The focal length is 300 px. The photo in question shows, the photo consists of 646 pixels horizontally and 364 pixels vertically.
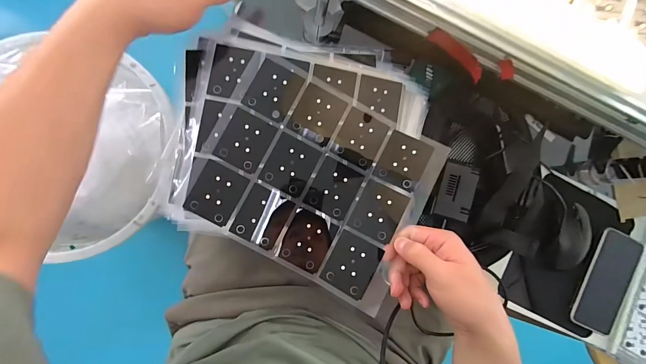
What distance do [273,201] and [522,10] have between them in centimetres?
35.6

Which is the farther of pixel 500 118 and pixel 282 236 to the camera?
pixel 500 118

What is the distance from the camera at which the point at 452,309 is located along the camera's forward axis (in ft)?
1.00

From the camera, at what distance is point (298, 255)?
357 millimetres

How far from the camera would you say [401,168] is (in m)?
0.37

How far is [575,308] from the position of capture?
47.5 cm

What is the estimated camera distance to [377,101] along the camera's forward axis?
38.1 centimetres

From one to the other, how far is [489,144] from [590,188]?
0.22 m

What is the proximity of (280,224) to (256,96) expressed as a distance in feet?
0.52

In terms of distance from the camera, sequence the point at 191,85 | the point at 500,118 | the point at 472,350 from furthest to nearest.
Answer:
the point at 500,118 > the point at 191,85 > the point at 472,350

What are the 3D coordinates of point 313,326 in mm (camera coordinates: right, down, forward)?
(-12, 194, 401)

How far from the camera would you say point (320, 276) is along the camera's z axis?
13.94 inches

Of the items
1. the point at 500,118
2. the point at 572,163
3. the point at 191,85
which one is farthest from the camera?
the point at 572,163

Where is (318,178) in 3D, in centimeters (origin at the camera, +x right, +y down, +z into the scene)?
(-0.6, -0.5, 36.5)

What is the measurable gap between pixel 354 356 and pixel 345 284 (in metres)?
0.12

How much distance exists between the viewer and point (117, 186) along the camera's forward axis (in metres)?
0.60

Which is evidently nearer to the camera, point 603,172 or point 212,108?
point 212,108

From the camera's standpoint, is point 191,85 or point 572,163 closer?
point 191,85

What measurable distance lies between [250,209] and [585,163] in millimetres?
562

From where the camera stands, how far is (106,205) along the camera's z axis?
1.952 feet

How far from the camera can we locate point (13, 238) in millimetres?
258

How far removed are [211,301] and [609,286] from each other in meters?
0.64

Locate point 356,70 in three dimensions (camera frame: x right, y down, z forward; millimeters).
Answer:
(43, -141, 381)
